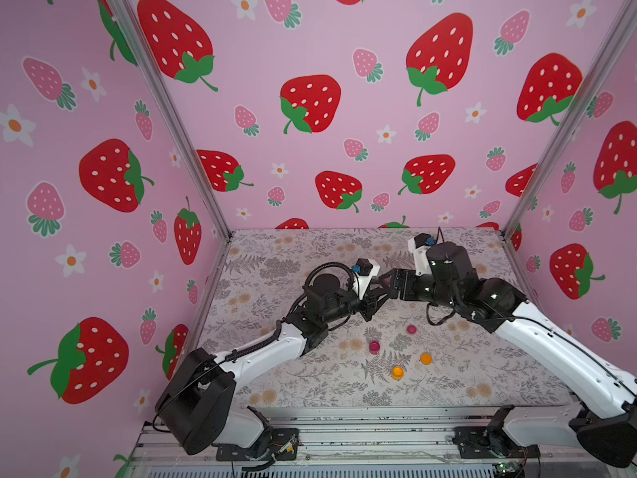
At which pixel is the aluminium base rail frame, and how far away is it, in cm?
(445, 447), 75.6 cm
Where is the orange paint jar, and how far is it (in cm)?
(398, 372), 85.8 cm
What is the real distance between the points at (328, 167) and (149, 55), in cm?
56.0
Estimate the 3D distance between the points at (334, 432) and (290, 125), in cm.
90.7
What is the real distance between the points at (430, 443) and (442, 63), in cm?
101.5
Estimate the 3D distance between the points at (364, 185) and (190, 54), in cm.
63.2
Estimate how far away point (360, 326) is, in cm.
96.8
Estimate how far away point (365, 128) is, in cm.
94.7
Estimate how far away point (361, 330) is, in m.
0.960
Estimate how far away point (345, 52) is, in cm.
78.9
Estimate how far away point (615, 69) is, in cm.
77.1
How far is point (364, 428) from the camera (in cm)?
78.7
